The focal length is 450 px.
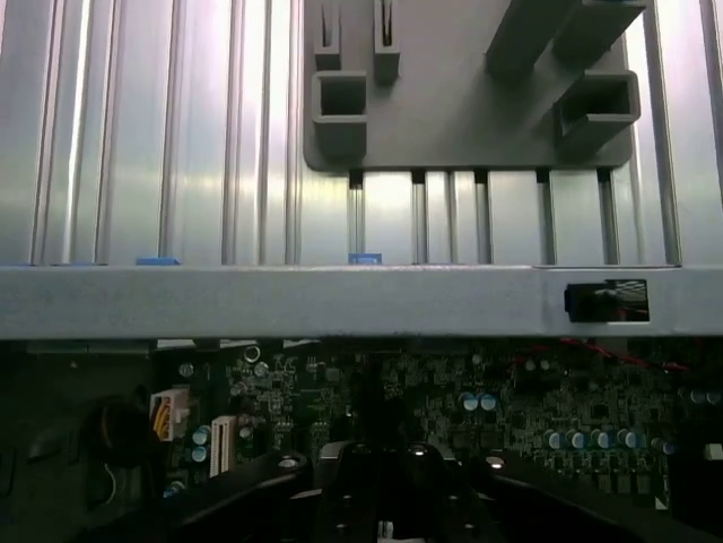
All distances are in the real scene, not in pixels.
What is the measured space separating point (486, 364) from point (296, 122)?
7.44 inches

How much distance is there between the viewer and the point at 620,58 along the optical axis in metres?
0.288

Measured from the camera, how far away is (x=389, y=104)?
0.928 feet

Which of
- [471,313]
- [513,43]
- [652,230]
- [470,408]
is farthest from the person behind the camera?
[652,230]

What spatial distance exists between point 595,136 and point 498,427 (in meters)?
0.177

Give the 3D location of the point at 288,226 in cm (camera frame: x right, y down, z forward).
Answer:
(-4.5, -3.1, 27.6)

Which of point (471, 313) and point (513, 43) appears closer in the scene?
point (471, 313)

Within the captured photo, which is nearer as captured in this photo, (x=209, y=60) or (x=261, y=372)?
(x=261, y=372)

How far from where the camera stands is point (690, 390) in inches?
9.68

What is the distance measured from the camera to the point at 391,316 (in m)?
0.101

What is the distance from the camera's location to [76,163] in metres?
0.277

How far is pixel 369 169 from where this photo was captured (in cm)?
28.1

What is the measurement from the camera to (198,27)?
292 millimetres

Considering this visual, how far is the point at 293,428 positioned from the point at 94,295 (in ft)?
0.536

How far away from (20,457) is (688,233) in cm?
36.0

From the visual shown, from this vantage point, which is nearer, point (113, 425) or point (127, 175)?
point (113, 425)

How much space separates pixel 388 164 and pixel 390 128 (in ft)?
0.078

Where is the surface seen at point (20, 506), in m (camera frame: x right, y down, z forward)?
(-0.115, 0.078, 0.150)

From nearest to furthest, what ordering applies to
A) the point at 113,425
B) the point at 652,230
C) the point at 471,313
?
the point at 471,313 → the point at 113,425 → the point at 652,230

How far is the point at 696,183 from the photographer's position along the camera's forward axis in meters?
0.284

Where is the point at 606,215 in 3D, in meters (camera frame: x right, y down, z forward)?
(0.157, -0.039, 0.283)

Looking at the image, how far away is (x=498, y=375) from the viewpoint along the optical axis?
0.808 feet

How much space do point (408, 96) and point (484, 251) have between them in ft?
0.361
